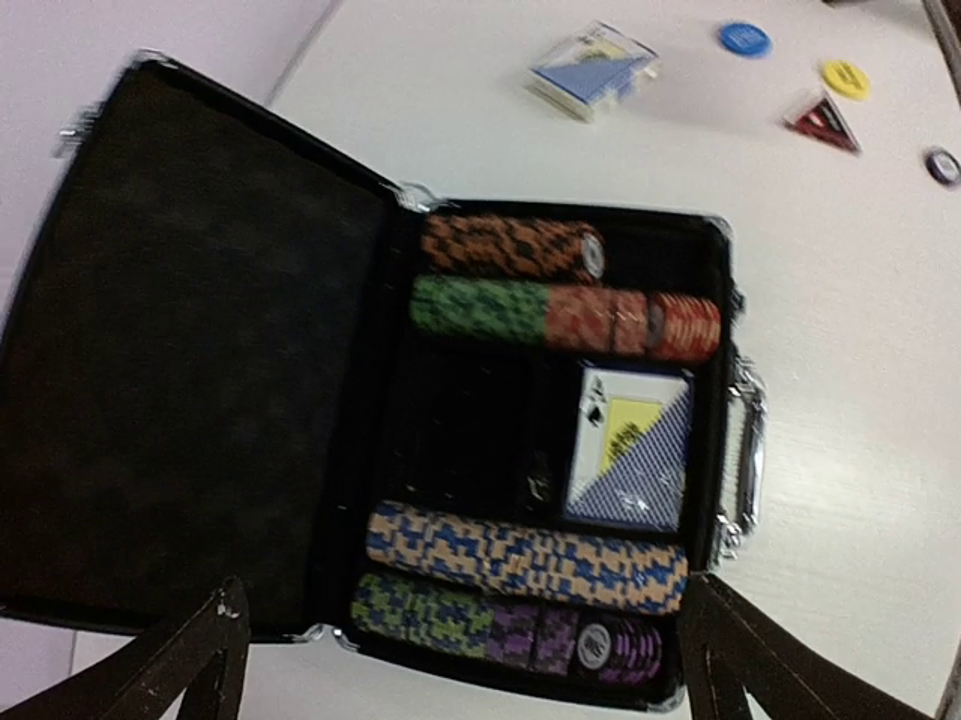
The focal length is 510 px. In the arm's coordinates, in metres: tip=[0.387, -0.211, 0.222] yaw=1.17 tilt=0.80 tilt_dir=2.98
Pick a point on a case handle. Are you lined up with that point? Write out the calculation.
Case handle: at (748, 390)
Going straight down, the gripper lands at: (542, 556)
Gap right in the image ≈ 0.130 m
Gap up in the image ≈ 0.090 m
Image right, in the arm's axes = (cos(yaw), sin(yaw)) = (cos(1.17), sin(1.17)) = (0.390, 0.921)
Image up, in the arm's axes = (-sin(yaw), cos(yaw)) = (-0.921, 0.390)
Move = gap right * image right + gap up * image up = 0.130 * (0.390, 0.921) + 0.090 * (-0.921, 0.390) = (-0.032, 0.155) m
New position = tip + move = (0.387, -0.211) + (-0.032, 0.155) = (0.355, -0.056) m
Length of the move = sqrt((-0.032)^2 + 0.155^2) = 0.158 m
Lined up (within 0.02 m)? 0.158 >= 0.02, so no
